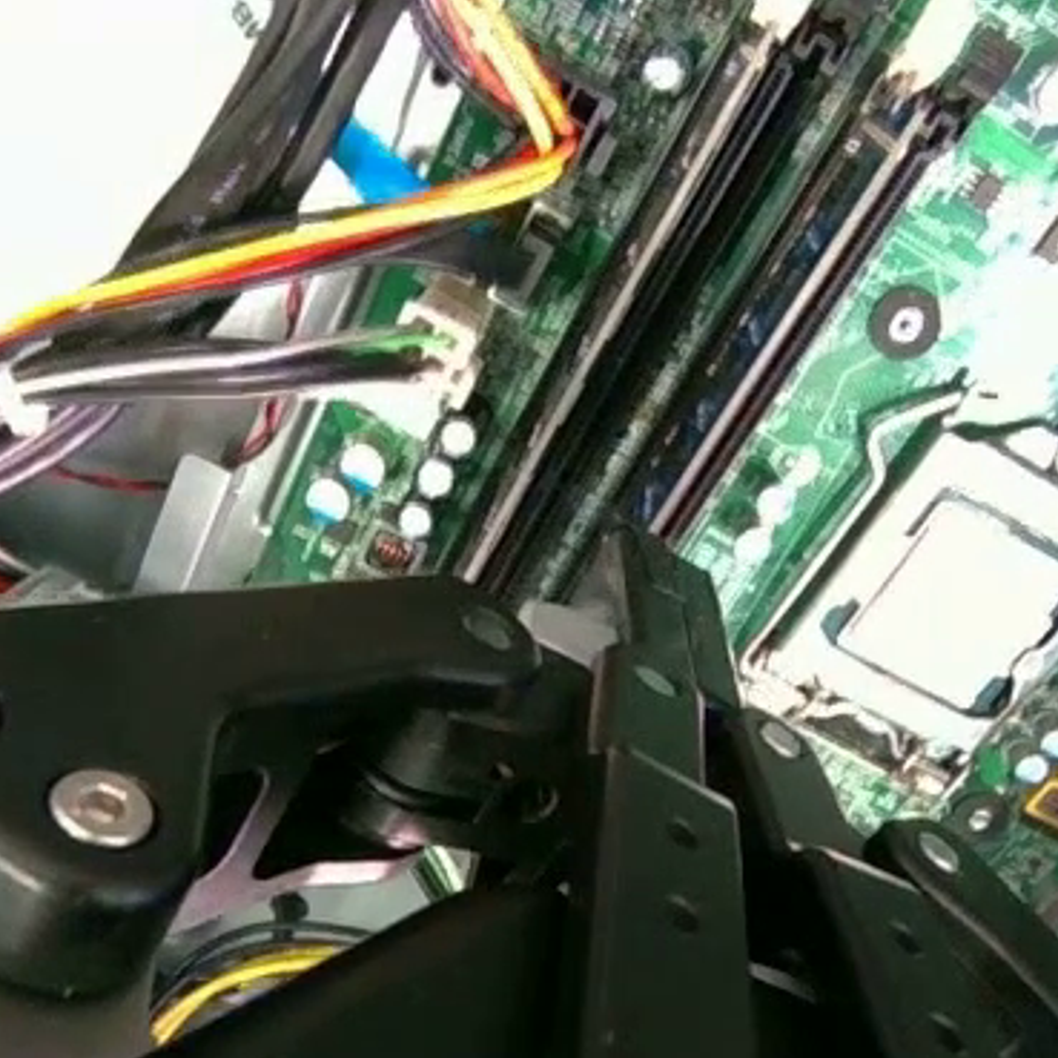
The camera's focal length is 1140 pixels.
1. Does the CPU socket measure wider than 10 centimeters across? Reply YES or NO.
NO
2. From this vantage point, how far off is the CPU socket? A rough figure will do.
20 centimeters
